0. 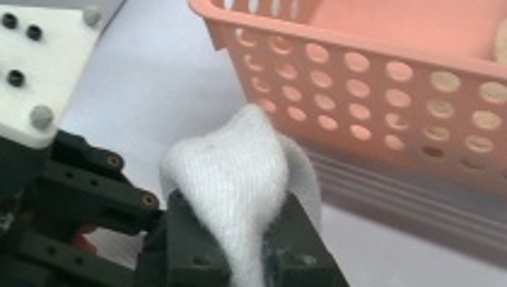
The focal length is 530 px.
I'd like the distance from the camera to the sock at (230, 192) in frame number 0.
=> Around 9.4 centimeters.
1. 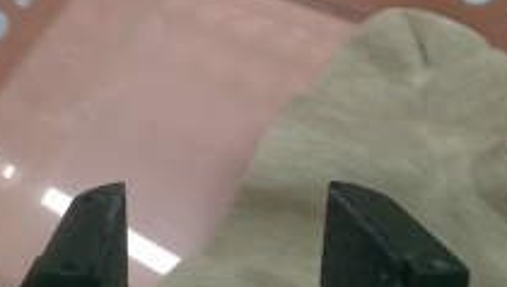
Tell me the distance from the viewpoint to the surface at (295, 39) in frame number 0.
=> Around 19.4 centimeters.
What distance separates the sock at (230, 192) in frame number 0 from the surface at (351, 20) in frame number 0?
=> Around 22.6 centimeters.
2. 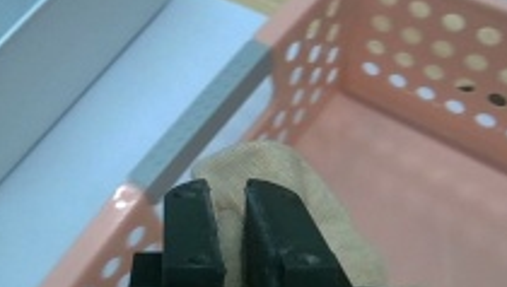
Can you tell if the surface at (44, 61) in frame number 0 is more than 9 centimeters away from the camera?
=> Yep.
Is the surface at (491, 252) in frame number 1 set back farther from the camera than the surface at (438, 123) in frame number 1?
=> Nope.
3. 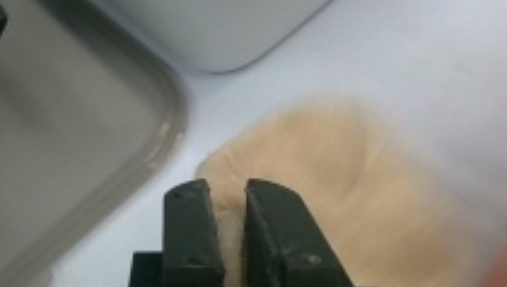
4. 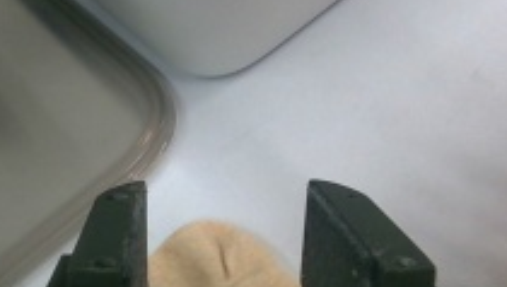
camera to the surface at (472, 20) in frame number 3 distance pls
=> Around 24.7 centimeters.
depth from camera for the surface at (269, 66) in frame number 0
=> Around 22.3 centimeters.
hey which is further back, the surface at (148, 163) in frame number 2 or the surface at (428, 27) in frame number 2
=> The surface at (428, 27) in frame number 2.
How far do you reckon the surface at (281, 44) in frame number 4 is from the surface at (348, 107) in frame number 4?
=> Around 4.2 centimeters.
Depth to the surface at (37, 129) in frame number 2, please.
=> Around 29.4 centimeters.
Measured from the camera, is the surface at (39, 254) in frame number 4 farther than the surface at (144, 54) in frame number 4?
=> Nope.
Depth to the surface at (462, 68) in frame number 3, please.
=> Around 23.5 centimeters.
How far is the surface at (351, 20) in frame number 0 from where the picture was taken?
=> Around 30.0 centimeters.
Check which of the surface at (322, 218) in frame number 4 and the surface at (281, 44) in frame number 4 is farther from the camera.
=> The surface at (281, 44) in frame number 4.
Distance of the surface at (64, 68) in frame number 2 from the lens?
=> Around 29.0 centimeters.
